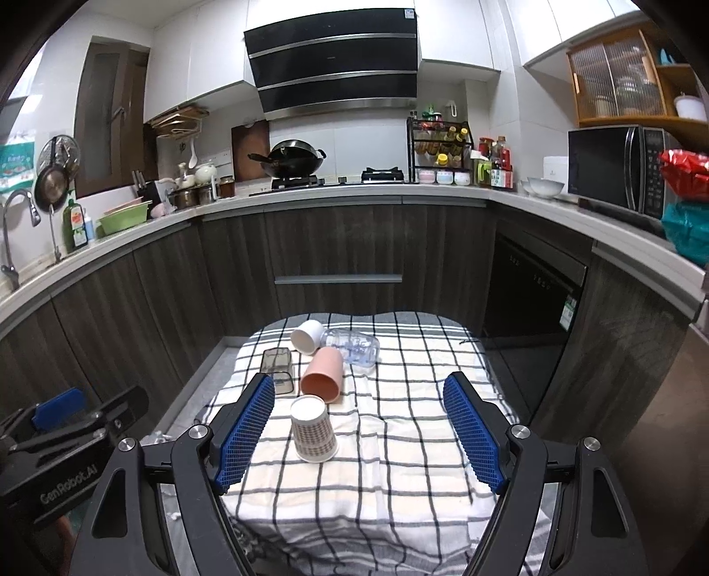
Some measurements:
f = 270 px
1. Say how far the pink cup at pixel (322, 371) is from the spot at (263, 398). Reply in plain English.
About 0.380 metres apart.
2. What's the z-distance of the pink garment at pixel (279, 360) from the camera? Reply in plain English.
There isn't a pink garment in this view.
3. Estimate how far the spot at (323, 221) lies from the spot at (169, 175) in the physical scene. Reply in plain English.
Around 1.360 metres, point to point.
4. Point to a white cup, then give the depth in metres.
(307, 336), 0.610 metres
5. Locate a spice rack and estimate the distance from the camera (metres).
(441, 151), 1.293 metres
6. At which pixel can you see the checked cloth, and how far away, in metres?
(399, 443), 0.399 metres
